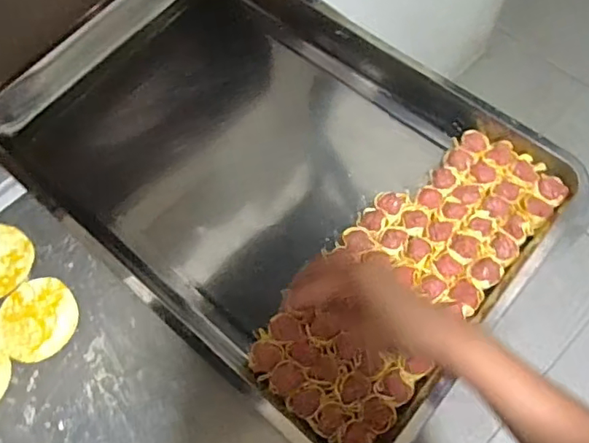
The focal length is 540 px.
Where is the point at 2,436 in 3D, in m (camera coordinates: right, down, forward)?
(-0.283, 0.208, 0.534)

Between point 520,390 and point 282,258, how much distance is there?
20.17 inches

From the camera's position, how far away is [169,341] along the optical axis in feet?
1.809

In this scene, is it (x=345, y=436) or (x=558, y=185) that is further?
(x=558, y=185)

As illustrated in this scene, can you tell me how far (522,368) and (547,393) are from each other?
2.2cm

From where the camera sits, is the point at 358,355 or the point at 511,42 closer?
the point at 358,355

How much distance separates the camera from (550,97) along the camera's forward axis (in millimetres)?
1730

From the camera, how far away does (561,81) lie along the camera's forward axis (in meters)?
1.705

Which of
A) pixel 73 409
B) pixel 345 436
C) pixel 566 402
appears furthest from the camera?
pixel 73 409

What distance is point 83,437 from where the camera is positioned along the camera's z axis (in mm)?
526

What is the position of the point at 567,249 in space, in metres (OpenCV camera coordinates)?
(0.717, 0.073, 1.416)

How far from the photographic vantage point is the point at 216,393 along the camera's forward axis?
1.741ft

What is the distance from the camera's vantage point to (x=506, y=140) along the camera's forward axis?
0.577m

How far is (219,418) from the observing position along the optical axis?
523 mm

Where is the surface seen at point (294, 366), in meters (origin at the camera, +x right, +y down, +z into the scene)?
(0.000, 0.134, 0.502)

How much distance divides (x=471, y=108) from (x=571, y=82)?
133.4 cm

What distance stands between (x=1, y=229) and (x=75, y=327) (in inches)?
5.73

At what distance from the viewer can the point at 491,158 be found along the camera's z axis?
575 mm

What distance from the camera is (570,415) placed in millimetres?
361

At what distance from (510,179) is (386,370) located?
0.238 meters

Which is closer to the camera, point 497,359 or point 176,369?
point 497,359

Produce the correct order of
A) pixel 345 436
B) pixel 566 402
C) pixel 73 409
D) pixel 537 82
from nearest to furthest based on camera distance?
pixel 566 402, pixel 345 436, pixel 73 409, pixel 537 82

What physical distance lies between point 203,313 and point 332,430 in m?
0.174
